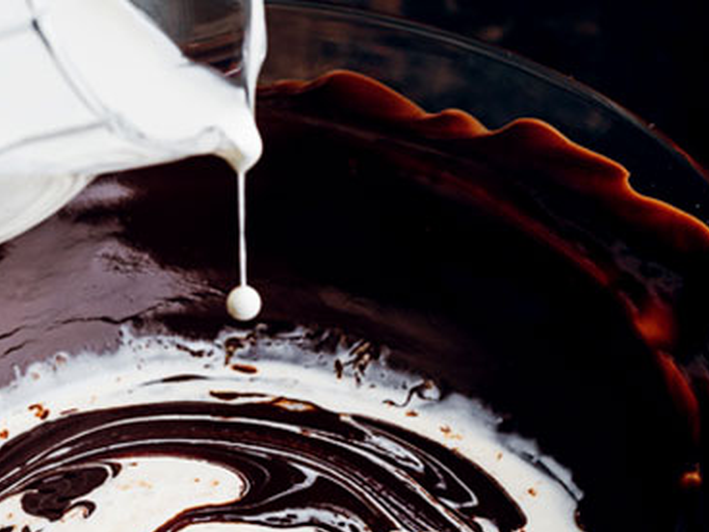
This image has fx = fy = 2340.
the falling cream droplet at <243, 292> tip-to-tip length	3 centimeters
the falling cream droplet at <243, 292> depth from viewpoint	43 centimeters
